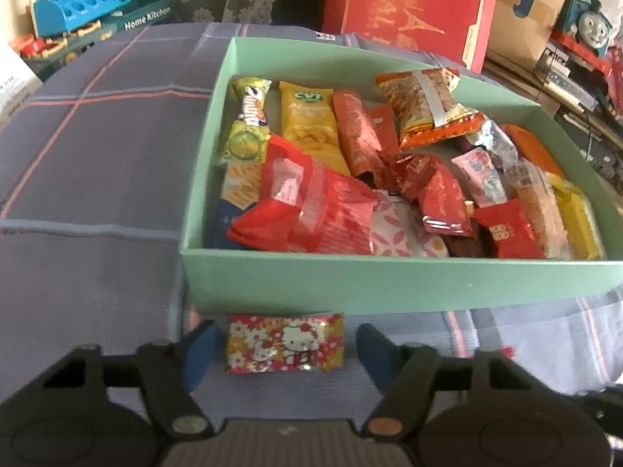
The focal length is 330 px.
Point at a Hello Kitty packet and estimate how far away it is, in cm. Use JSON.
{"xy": [285, 342], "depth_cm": 15.0}
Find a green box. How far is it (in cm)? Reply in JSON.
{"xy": [373, 283], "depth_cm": 14.8}
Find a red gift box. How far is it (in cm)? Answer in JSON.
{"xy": [408, 6], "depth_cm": 48.2}
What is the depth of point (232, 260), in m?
0.129
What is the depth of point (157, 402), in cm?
6.6
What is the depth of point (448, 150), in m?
0.279
